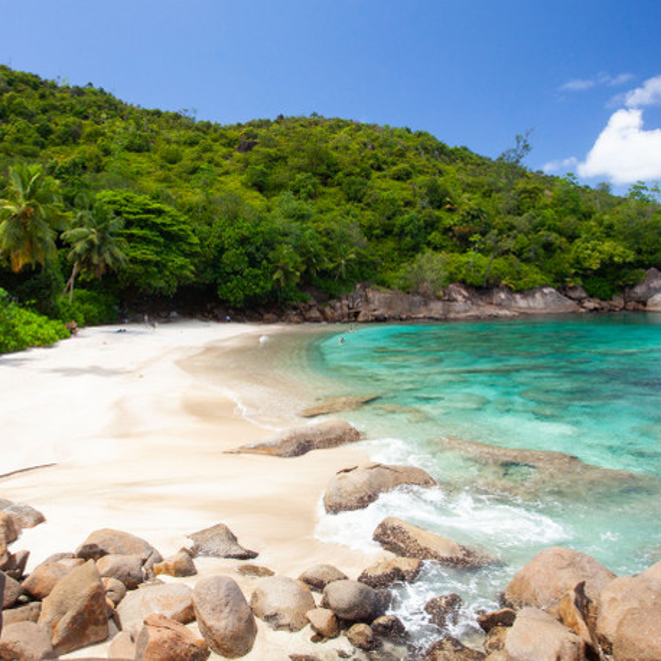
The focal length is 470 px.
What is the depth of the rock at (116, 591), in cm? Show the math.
Endpoints: (114, 578), (114, 608)
Real size ≈ 33.8 cm
Size in the image = 608 − 578 = 30 px
Distance from the camera = focal length × real size ÷ size in the image = 470 × 33.8 ÷ 30 = 529.5 cm
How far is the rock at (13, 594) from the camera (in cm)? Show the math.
Endpoints: (8, 575), (5, 609)
Real size ≈ 36.3 cm
Size in the image = √((8 − 5)² + (609 − 575)²) = 34 px
Distance from the camera = focal length × real size ÷ size in the image = 470 × 36.3 ÷ 34 = 501.8 cm
